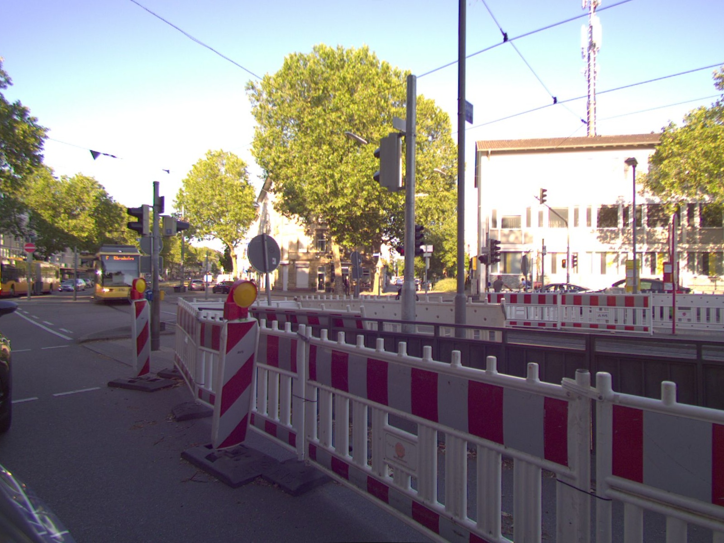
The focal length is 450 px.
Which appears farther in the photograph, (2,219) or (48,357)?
(2,219)

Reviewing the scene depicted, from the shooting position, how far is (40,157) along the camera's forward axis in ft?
127

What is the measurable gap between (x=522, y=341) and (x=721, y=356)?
3826 mm

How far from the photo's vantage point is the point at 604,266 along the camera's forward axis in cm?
3604

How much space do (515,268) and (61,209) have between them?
66.2 metres

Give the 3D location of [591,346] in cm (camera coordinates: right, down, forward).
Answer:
(496, 159, 957)

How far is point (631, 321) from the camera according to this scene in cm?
1213

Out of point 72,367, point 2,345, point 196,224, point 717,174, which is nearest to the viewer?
point 2,345

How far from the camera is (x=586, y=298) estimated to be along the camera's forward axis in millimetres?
11247

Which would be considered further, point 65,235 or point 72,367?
point 65,235

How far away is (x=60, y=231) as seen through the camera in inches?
2486

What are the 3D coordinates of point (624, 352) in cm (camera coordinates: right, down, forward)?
(540, 161, 906)

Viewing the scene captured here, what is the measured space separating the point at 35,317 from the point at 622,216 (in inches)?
1497

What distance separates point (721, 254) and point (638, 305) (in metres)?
32.0

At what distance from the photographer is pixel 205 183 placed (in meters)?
59.0

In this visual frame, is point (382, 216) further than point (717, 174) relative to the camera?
Yes

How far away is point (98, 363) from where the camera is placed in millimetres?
7702

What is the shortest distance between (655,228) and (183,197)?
53578 millimetres

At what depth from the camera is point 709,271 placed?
112 feet

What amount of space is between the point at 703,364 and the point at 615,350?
5.57 feet

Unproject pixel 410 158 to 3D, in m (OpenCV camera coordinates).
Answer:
(0.52, -1.18, 4.82)

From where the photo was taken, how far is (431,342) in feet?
34.4

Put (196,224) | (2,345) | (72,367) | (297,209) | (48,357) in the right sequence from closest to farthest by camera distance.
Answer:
(2,345)
(72,367)
(48,357)
(297,209)
(196,224)
